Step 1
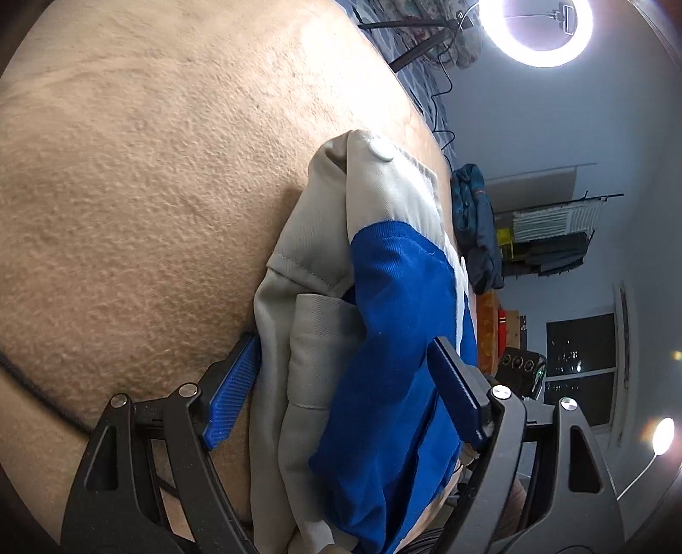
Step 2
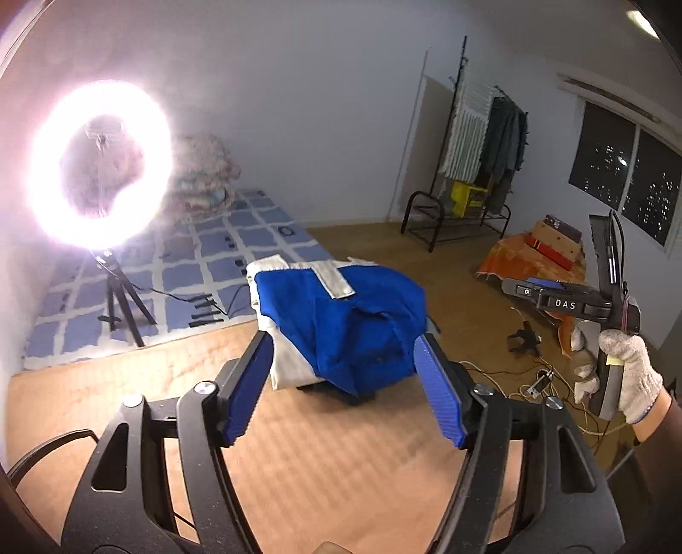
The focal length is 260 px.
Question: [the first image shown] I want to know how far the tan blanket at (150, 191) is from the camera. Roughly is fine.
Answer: About 7 cm

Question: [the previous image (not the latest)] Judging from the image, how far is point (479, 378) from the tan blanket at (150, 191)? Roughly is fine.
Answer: About 14 cm

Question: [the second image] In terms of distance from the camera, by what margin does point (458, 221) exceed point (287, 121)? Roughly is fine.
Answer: About 140 cm

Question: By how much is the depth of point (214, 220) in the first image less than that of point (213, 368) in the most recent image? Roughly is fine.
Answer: 32 cm

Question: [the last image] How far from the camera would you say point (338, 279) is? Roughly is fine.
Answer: About 52 cm

